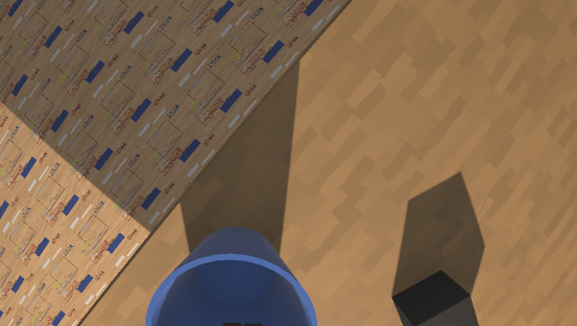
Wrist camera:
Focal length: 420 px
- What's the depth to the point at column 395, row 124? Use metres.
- It's 0.293 metres away.
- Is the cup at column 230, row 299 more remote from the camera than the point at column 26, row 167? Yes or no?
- No.
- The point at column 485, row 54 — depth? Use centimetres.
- Maybe 29.4 centimetres.
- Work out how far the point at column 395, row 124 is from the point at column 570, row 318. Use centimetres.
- About 27.0 centimetres, straight-line.
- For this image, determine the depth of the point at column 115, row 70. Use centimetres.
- Maybe 104.1 centimetres.
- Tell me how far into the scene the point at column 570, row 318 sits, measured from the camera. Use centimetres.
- I'd say 33.4 centimetres.
